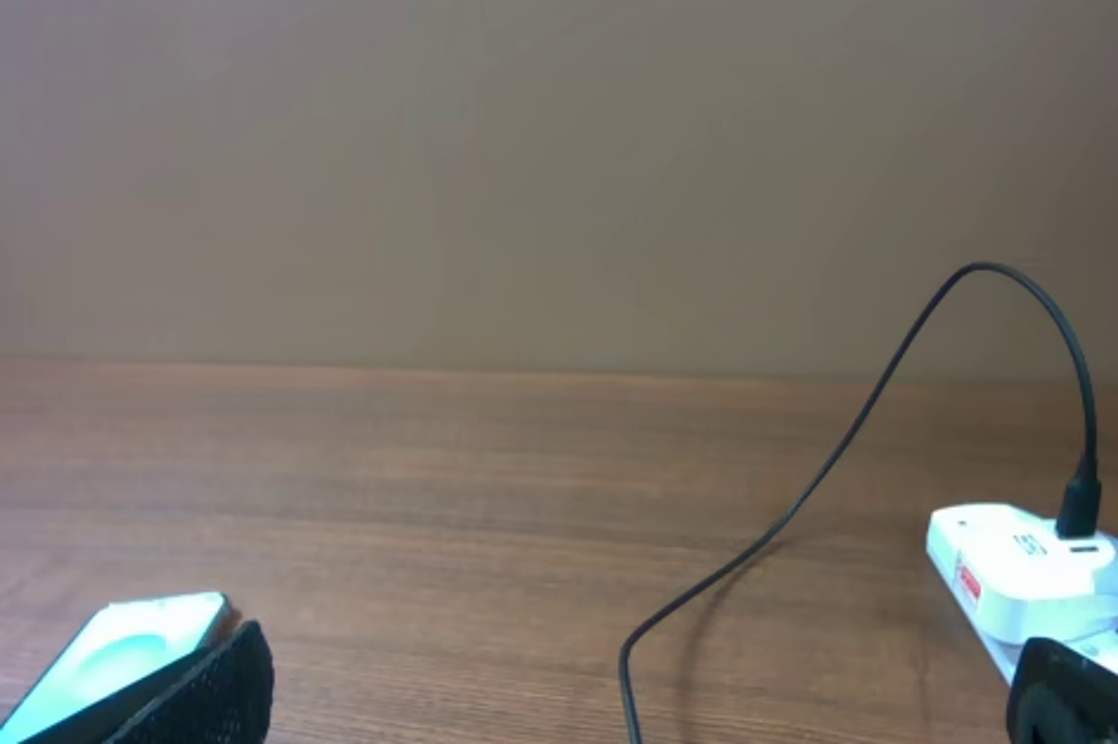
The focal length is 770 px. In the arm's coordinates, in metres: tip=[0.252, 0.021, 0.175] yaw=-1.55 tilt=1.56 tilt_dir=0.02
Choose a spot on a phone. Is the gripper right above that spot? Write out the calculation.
Phone: at (140, 633)
Going straight down, the gripper lands: below the image
Error right in the image ~ -0.252 m
Error up in the image ~ 0.212 m
Image right, in the arm's axes = (cos(yaw), sin(yaw)) = (cos(-1.55), sin(-1.55)) = (0.021, -1.000)
Image up, in the arm's axes = (-sin(yaw), cos(yaw)) = (1.000, 0.021)
Move = error right * image right + error up * image up = -0.252 * (0.021, -1.000) + 0.212 * (1.000, 0.021) = (0.207, 0.256) m
Goal = tip + move = (0.252, 0.021) + (0.207, 0.256) = (0.459, 0.277) m
Length of the move = sqrt(0.207**2 + 0.256**2) = 0.329 m
Lined up (within 0.02 m)? 0.329 >= 0.02, so no
